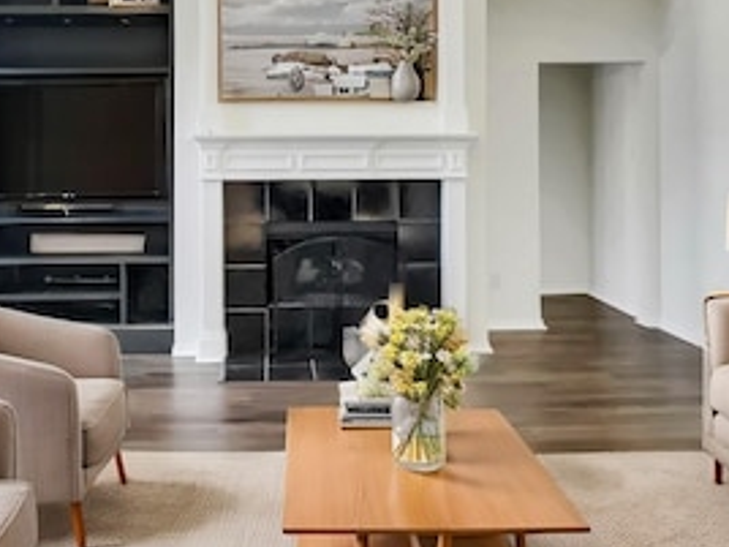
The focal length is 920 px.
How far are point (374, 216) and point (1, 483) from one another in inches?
150

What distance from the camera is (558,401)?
16.6ft

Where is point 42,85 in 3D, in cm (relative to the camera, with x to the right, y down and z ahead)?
(-216, -125, 591)

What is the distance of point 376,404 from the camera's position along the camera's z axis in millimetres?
3260

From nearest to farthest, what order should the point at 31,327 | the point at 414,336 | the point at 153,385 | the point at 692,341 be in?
the point at 414,336 → the point at 31,327 → the point at 153,385 → the point at 692,341

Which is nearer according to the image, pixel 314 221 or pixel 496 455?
pixel 496 455

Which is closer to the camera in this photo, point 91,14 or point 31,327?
point 31,327

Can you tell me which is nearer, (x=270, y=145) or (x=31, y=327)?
(x=31, y=327)

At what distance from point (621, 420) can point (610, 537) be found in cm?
148

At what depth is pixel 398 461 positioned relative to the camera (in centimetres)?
290

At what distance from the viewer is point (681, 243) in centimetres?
670

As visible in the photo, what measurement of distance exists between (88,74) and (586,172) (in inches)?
181

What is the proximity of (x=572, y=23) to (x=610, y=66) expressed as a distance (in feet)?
3.09

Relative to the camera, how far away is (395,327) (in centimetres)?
279

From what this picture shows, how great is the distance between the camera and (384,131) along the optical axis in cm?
592

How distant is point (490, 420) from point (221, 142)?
3.05 m

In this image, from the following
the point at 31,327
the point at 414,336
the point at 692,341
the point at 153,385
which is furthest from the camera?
the point at 692,341

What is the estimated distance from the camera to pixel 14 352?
11.8ft

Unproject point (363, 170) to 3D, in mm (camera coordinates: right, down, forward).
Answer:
(-18, -679, 5903)

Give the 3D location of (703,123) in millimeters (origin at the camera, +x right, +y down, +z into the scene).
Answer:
(2274, -1030, 6295)

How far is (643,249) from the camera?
287 inches

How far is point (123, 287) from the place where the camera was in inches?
240

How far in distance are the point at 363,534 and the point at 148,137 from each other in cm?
415
